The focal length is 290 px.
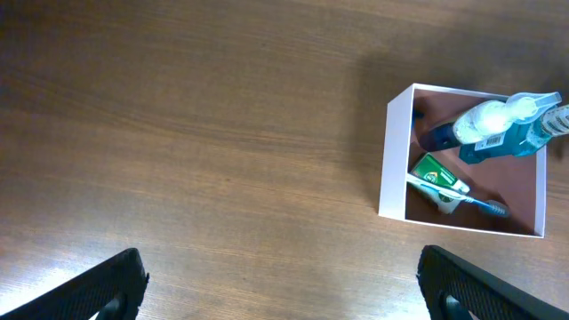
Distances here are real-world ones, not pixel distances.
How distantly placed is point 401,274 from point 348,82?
0.328 metres

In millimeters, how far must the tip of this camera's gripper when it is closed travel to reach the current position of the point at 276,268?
385

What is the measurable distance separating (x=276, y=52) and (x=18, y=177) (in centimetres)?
46.8

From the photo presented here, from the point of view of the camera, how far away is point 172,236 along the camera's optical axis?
456 mm

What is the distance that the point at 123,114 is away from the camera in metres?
0.477

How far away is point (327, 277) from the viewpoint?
0.456 meters

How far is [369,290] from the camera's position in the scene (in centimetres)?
45.5

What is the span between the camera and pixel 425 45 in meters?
0.508

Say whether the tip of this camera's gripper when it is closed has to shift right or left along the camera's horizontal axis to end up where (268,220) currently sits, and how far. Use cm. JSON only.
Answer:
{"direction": "left", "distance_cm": 2.8}

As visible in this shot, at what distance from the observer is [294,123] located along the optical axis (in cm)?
48.4

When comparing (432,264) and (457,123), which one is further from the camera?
(457,123)

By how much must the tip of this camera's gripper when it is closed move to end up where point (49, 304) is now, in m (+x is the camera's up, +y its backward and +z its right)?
(0.003, 0.035, -0.049)

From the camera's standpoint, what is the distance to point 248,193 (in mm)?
468

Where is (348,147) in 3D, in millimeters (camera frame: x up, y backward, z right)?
(23, -482, 103)

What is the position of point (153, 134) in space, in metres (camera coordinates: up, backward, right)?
(0.043, -0.474, -0.219)

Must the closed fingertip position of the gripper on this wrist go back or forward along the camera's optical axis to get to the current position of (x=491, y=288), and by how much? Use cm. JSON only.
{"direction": "back", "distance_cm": 3.0}

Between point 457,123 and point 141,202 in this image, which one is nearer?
point 457,123

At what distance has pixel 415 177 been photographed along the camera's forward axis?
1.477 feet

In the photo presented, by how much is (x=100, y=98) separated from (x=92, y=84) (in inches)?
1.10

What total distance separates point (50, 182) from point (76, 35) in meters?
0.255

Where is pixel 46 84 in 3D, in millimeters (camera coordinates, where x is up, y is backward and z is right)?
(127, -480, -402)

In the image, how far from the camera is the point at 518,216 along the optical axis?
42.1 centimetres

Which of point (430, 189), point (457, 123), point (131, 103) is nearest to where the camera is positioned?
point (457, 123)

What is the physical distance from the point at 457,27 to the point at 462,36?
0.062 feet

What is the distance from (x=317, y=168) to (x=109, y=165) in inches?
13.35

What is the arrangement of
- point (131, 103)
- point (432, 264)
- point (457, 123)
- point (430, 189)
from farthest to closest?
point (131, 103) → point (430, 189) → point (457, 123) → point (432, 264)
